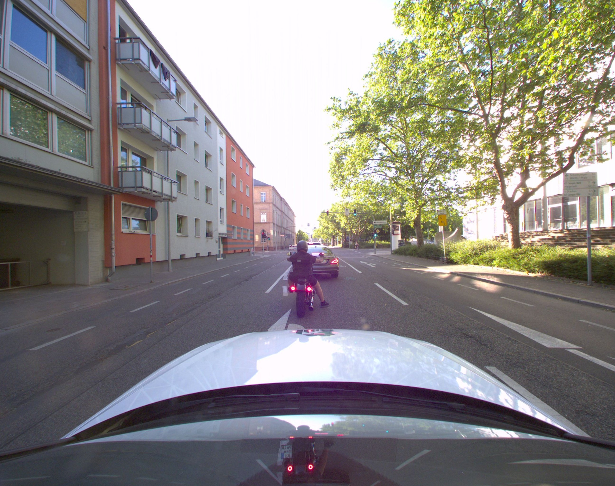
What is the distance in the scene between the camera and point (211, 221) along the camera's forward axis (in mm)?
19071

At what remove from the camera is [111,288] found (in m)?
8.55

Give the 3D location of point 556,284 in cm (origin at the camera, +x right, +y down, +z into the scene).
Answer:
(801, 138, 754)

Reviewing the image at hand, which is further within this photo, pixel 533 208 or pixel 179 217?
pixel 533 208

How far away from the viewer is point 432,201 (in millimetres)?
20798

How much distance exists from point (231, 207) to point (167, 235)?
10.9m

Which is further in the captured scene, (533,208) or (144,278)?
(533,208)

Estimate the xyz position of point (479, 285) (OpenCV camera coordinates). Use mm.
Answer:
(5924, 1532, 8106)

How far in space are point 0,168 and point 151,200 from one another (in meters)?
6.05

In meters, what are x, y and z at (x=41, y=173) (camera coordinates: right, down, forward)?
(-7.73, -1.94, 6.58)

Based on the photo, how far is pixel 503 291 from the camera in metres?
7.25

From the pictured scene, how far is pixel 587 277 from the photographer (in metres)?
7.23

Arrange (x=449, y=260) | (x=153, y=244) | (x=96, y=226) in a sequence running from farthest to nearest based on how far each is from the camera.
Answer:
(x=449, y=260), (x=153, y=244), (x=96, y=226)

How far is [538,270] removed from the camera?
30.5 ft

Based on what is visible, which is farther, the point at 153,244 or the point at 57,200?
the point at 153,244

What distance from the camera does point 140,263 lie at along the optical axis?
11528 mm

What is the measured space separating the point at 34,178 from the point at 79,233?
8.86ft

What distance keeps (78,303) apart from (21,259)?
17.8 feet

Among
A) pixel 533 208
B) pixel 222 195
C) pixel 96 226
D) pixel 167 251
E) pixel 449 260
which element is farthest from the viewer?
pixel 533 208

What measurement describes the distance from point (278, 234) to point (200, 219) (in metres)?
38.4

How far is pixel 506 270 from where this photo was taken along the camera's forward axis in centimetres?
1050

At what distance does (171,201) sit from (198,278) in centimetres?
462

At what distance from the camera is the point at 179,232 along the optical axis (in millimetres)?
15321
